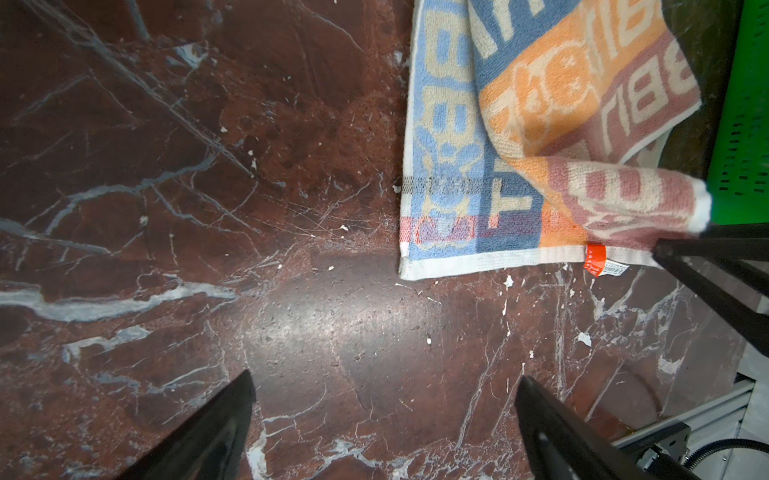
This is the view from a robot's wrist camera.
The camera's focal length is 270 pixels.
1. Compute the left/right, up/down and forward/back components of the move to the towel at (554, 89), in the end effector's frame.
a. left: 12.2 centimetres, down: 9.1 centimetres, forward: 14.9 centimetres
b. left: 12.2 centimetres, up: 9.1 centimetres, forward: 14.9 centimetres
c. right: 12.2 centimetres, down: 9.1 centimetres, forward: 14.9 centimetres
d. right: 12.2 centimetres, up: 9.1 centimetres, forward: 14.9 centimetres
d.
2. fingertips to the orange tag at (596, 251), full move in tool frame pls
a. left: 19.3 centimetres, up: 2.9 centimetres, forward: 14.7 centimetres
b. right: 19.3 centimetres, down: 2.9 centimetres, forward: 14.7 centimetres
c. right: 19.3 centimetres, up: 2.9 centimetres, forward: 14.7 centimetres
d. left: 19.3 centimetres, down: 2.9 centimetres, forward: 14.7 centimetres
b.
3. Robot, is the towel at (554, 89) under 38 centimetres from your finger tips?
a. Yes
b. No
a.
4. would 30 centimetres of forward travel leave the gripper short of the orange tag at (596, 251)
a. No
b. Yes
a.
